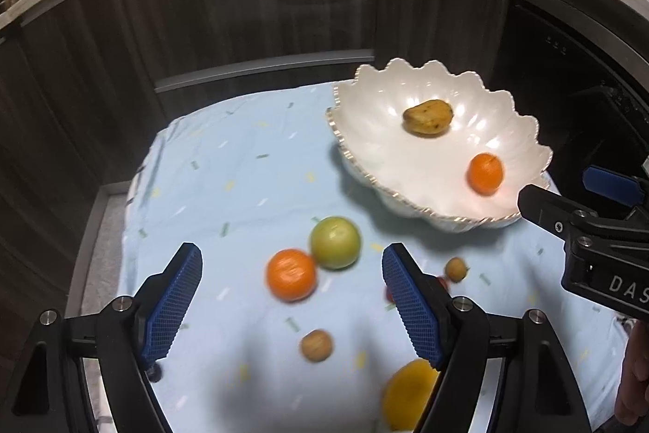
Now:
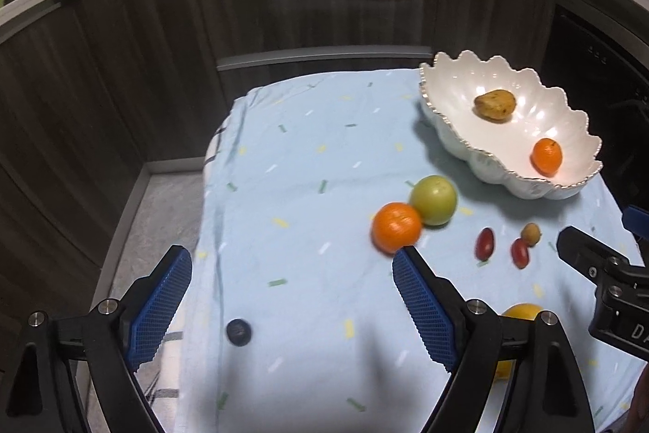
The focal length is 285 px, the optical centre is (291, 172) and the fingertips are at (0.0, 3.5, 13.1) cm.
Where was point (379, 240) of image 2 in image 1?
[271, 289]
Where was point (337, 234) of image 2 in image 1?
[236, 278]
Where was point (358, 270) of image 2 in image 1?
[254, 316]
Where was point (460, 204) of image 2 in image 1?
[370, 241]
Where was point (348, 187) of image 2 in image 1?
[252, 228]
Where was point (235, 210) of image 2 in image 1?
[145, 257]
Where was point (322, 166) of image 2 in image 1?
[228, 205]
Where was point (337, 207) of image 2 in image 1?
[238, 249]
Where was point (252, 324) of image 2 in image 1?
[161, 365]
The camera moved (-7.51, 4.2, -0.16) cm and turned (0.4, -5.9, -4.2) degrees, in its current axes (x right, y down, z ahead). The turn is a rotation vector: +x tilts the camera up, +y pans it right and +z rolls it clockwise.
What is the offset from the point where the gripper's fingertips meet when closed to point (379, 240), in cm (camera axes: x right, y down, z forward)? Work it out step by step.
In image 1: (271, 289)
Lens distortion: too large to triangulate
Depth: about 22.8 cm
Right of the camera: about 7.4 cm
Down from the camera: about 5.8 cm
From the fingertips = (right, down, depth) - fingertips = (7.4, 5.8, 22.8) - (0.0, 3.5, 13.1) = (7.4, 2.3, 9.7) cm
Is that point where the fingertips would close? no
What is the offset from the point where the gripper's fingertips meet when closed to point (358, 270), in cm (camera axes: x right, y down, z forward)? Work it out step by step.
In image 1: (254, 316)
Lens distortion: too large to triangulate
Depth: about 22.8 cm
Right of the camera: about 5.6 cm
Down from the camera: about 8.4 cm
From the fingertips = (right, down, depth) - fingertips = (5.6, 8.4, 22.8) - (0.0, 3.5, 13.1) = (5.6, 4.9, 9.7) cm
Is that point where the fingertips would close? no
